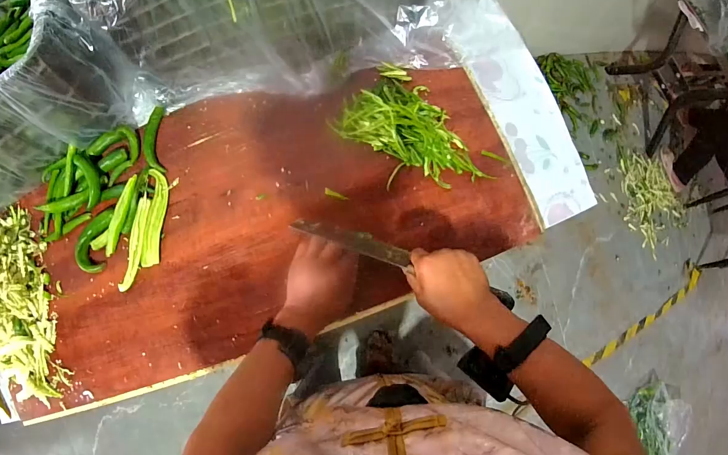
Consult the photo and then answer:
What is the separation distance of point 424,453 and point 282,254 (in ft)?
1.118

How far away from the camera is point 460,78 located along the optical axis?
22.70 inches

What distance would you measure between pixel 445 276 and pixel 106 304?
0.484m

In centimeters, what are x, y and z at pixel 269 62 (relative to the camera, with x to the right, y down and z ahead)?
(-13.5, -25.0, 51.3)

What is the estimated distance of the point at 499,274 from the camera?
1.295m

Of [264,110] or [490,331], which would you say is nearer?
[490,331]

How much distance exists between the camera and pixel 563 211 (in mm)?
577

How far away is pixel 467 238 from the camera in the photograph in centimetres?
54.1

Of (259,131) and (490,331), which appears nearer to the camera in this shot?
(490,331)

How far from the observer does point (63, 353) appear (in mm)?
430

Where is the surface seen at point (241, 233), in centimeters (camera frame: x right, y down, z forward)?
(-17.1, 0.7, 51.0)

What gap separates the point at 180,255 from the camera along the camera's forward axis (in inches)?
19.44

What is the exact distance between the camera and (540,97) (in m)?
0.614

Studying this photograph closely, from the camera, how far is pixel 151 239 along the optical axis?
18.76 inches

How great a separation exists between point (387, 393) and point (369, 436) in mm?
101

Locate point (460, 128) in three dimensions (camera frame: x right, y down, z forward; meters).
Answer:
(0.152, -0.156, 0.563)

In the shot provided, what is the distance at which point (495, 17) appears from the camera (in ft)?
2.067

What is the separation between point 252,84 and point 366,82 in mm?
175

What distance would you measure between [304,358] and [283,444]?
16.9 centimetres

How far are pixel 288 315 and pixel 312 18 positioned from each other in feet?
1.291

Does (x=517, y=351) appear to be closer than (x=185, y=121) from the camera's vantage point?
Yes
